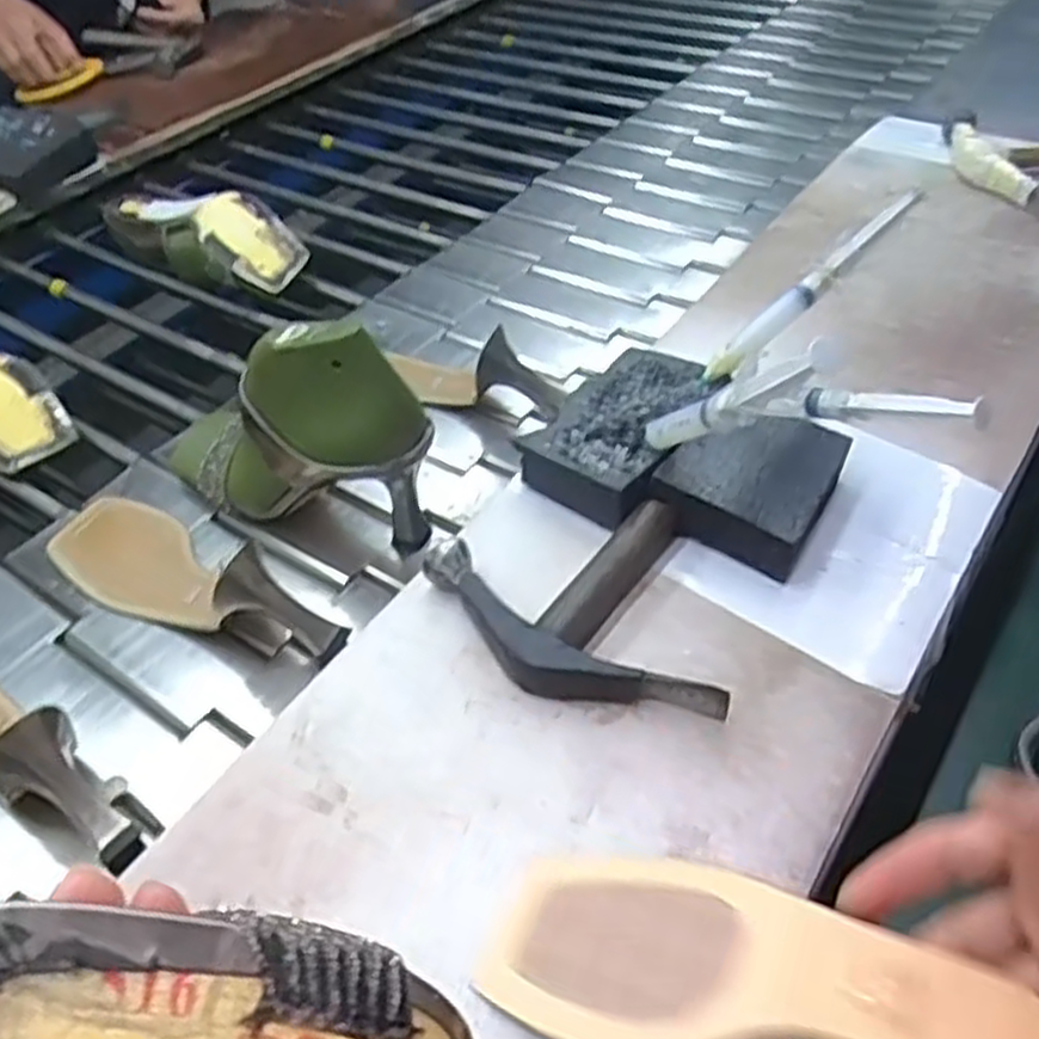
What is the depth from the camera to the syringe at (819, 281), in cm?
56.2
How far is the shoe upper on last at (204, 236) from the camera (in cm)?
88.6
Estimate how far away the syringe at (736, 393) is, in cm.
45.2
